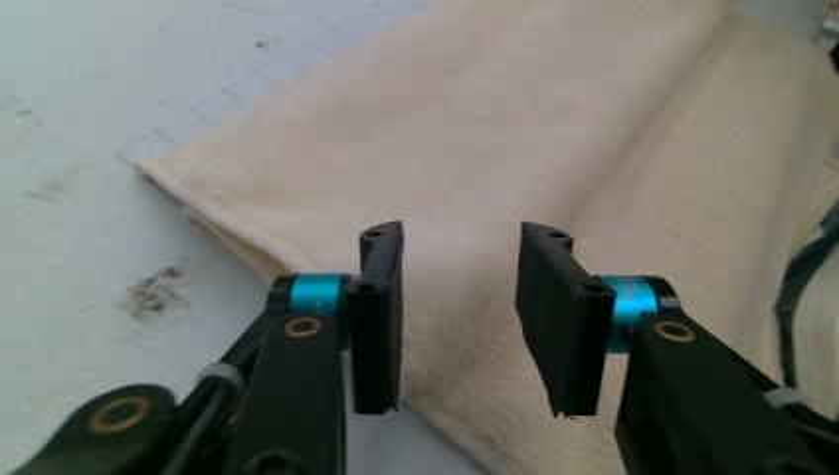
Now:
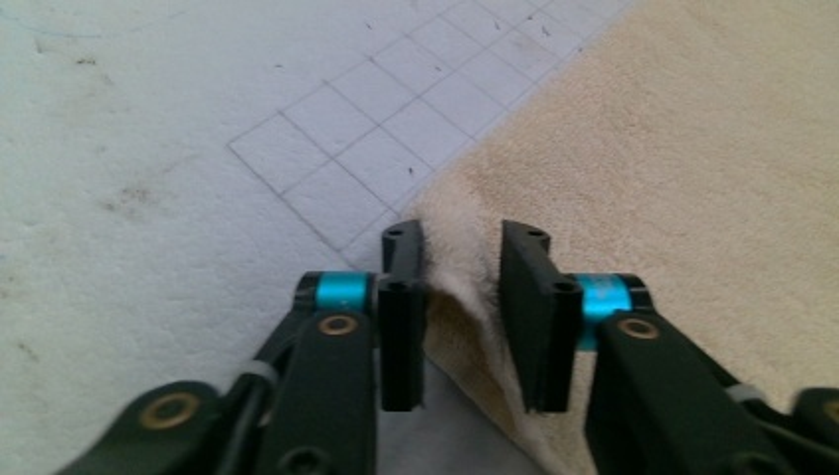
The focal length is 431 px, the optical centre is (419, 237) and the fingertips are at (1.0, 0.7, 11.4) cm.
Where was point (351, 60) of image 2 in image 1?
[212, 93]
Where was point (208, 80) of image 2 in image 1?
[108, 115]
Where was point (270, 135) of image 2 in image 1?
[148, 145]
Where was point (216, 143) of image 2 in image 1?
[110, 153]
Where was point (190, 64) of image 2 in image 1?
[97, 106]
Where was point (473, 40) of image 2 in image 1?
[306, 70]
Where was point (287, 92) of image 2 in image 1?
[163, 117]
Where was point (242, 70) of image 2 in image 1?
[133, 107]
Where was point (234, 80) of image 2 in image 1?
[127, 113]
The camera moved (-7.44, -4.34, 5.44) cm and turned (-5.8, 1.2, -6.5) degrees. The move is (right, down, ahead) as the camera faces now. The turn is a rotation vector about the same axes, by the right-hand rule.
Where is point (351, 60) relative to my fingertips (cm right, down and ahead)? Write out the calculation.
Same point in image 1: (212, 93)
Lens distortion: small
With the camera's turn undone = (212, 93) rotated by (5.8, -1.2, 6.5) degrees = (213, 16)
Shift in x = 213 - 351 = -138 px
Pixels from centre = 213 - 419 = -206 px
Depth = (focal length * move right - pixels from centre * move ahead) / shift = (431 * (-7.44) - (-206) * 5.44) / (-138) = (-3206.64 - (-1120.64)) / (-138) = -2086 / (-138) = 15.1 cm
Right of the camera = (x - centre x) * depth / focal length = (351 - 419) * 15.1 / 431 = -2.4 cm
Down from the camera = (y - centre y) * depth / focal length = (60 - 237) * 15.1 / 431 = -6.2 cm
From the fingertips = (right, down, depth) - fingertips = (-2.4, -6.2, 15.1) - (1.0, 0.7, 11.4) = (-3.4, -6.9, 3.7) cm
Between the fingers? no
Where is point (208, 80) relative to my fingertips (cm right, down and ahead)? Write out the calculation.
Same point in image 1: (108, 115)
Lens distortion: small
With the camera's turn undone = (108, 115) rotated by (5.8, -1.2, 6.5) degrees = (101, 27)
Shift in x = 101 - 208 = -107 px
Pixels from centre = 101 - 419 = -318 px
Depth = (focal length * move right - pixels from centre * move ahead) / shift = (431 * (-7.44) - (-318) * 5.44) / (-107) = (-3206.64 - (-1729.92)) / (-107) = -1476.72 / (-107) = 13.8 cm
Right of the camera = (x - centre x) * depth / focal length = (208 - 419) * 13.8 / 431 = -6.8 cm
Down from the camera = (y - centre y) * depth / focal length = (80 - 237) * 13.8 / 431 = -5.0 cm
From the fingertips = (right, down, depth) - fingertips = (-6.8, -5.0, 13.8) - (1.0, 0.7, 11.4) = (-7.8, -5.7, 2.4) cm
Between the fingers? no
